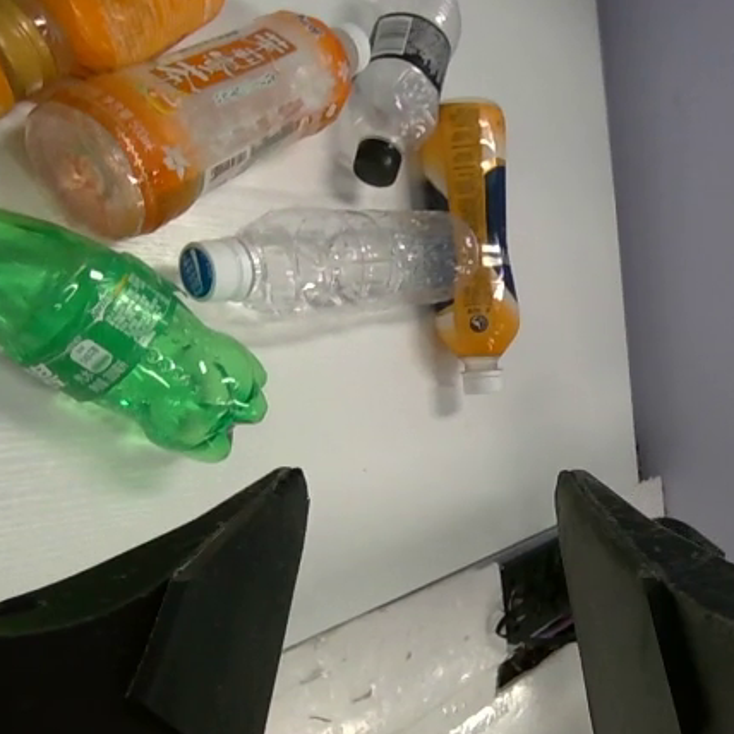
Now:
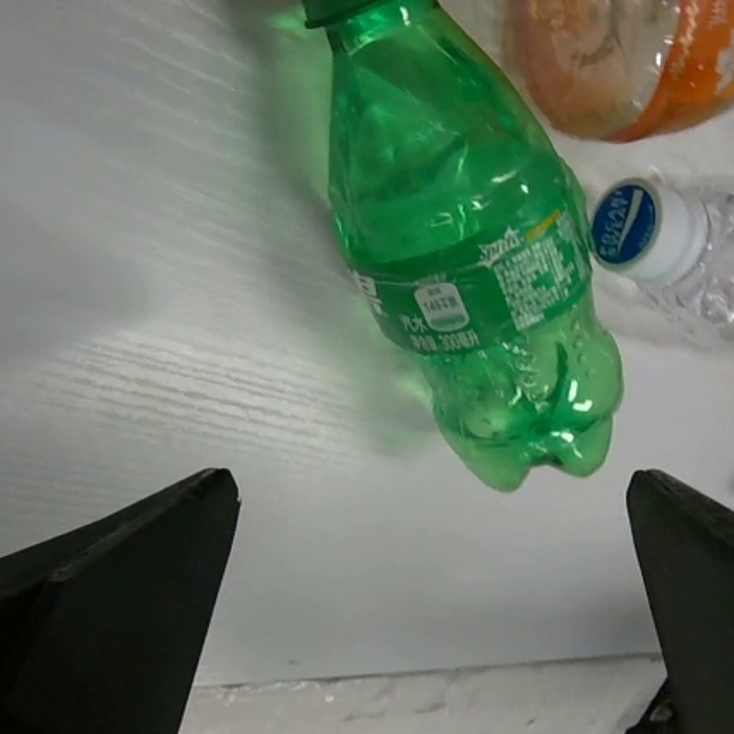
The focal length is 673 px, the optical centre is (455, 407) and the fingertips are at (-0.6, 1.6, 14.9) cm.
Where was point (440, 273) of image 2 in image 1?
[76, 337]
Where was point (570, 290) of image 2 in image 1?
[163, 312]
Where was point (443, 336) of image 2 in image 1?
[105, 374]
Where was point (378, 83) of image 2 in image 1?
out of view
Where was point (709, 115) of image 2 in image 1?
[196, 192]
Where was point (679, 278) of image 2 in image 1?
[250, 286]
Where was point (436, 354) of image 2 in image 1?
[110, 388]
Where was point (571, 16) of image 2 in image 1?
[87, 179]
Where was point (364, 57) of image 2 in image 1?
out of view
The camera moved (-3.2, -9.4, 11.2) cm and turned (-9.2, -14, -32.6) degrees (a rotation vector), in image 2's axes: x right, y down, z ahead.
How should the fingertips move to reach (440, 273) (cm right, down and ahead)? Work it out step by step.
In image 1: (76, 337)
Lens distortion: small
Without the rotation = (76, 337) rotated by (9.2, 14, 32.6) degrees = (369, 97)
Parallax in y = 97 - 273 = -176 px
Pixels from centre = 97 - 407 = -310 px
Depth = (focal length · move down - pixels from centre · move ahead) / parallax = (673 · (-9.4) - (-310) · 11.2) / (-176) = (-6326.2 - (-3472)) / (-176) = -2854.2 / (-176) = 16.2 cm
Right of the camera = (x - centre x) · depth / focal length = (440 - 455) · 16.2 / 673 = -0.4 cm
Down from the camera = (y - centre y) · depth / focal length = (273 - 407) · 16.2 / 673 = -3.2 cm
Offset = (right, down, depth) - fingertips = (-0.4, -3.2, 16.2) - (-0.6, 1.6, 14.9) = (0.2, -4.8, 1.3) cm
Would the fingertips close on that exact spot? no
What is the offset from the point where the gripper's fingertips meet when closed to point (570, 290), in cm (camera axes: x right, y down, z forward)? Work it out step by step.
In image 1: (163, 312)
Lens distortion: small
Without the rotation = (163, 312) rotated by (9.2, 14, 32.6) degrees = (449, 114)
Parallax in y = 114 - 290 = -176 px
Pixels from centre = 114 - 407 = -293 px
Depth = (focal length · move down - pixels from centre · move ahead) / parallax = (673 · (-9.4) - (-293) · 11.2) / (-176) = (-6326.2 - (-3281.6)) / (-176) = -3044.6 / (-176) = 17.3 cm
Right of the camera = (x - centre x) · depth / focal length = (570 - 455) · 17.3 / 673 = 3.0 cm
Down from the camera = (y - centre y) · depth / focal length = (290 - 407) · 17.3 / 673 = -3.0 cm
Offset = (right, down, depth) - fingertips = (3.0, -3.0, 17.3) - (-0.6, 1.6, 14.9) = (3.6, -4.6, 2.4) cm
Would the fingertips close on that exact spot? no
